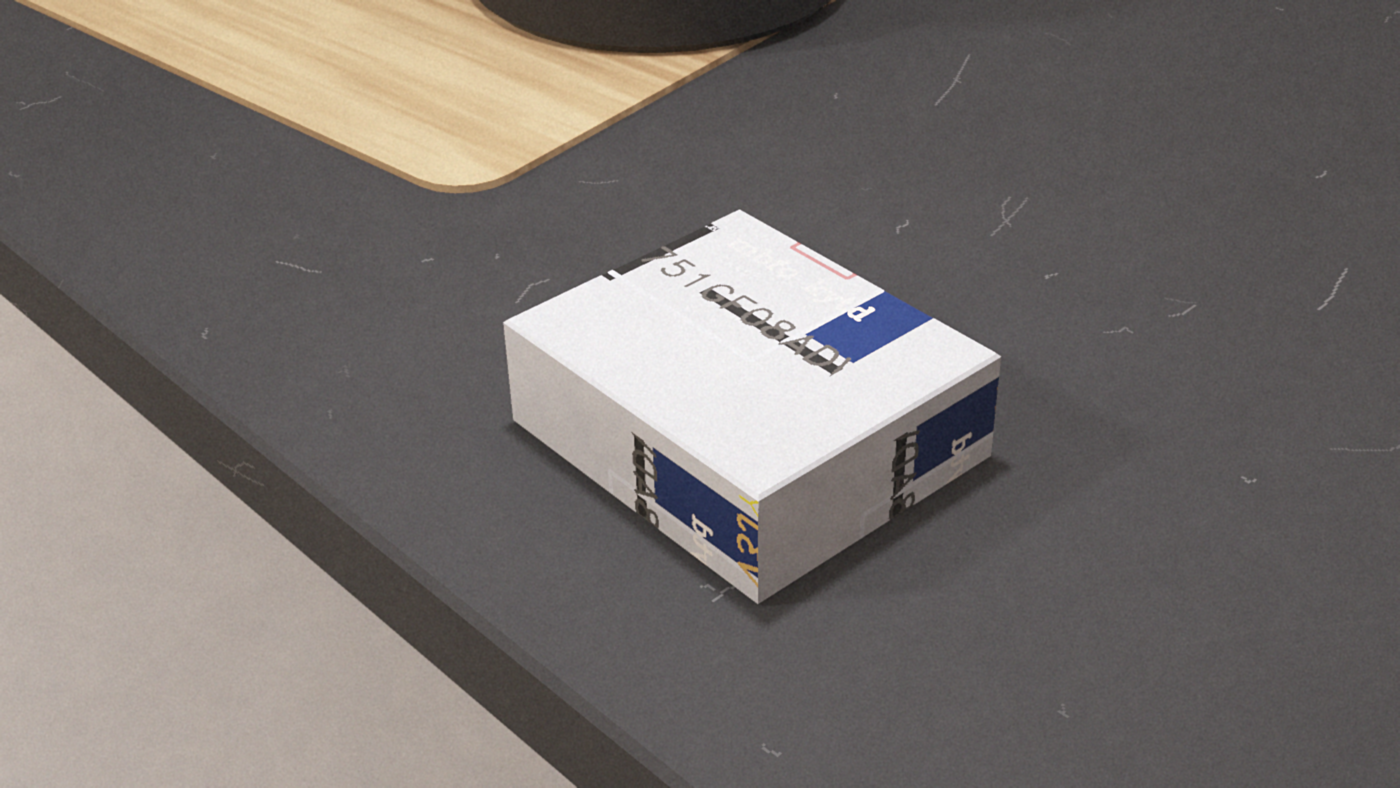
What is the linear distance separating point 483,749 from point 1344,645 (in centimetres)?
87.7

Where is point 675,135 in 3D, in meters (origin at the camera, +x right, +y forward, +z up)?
(-0.007, 0.514, 0.075)

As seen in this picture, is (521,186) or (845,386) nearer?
(845,386)

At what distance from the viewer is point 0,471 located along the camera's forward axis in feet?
4.596

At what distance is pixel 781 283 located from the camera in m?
0.398

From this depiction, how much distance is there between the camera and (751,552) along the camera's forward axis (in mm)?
349

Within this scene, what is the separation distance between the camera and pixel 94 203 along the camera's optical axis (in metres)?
0.489

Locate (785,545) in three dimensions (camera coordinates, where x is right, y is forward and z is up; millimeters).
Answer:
(17, 352, -30)

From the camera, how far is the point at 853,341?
14.95 inches

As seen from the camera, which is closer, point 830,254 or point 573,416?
point 573,416

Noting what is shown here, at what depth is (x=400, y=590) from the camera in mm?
376

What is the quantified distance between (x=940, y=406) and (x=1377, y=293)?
143 millimetres

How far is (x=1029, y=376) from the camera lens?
41.7 centimetres

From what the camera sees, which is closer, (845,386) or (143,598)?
(845,386)

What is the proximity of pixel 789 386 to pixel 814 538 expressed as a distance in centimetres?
3.2

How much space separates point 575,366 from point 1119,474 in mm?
121

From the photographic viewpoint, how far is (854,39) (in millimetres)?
563

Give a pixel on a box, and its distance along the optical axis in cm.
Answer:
[752, 398], 36.4 cm
